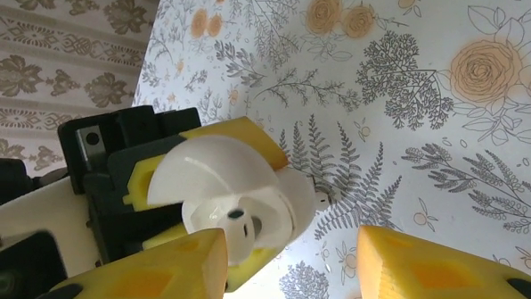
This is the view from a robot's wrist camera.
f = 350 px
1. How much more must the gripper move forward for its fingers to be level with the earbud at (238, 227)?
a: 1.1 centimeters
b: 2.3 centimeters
a
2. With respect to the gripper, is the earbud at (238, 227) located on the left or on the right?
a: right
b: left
b
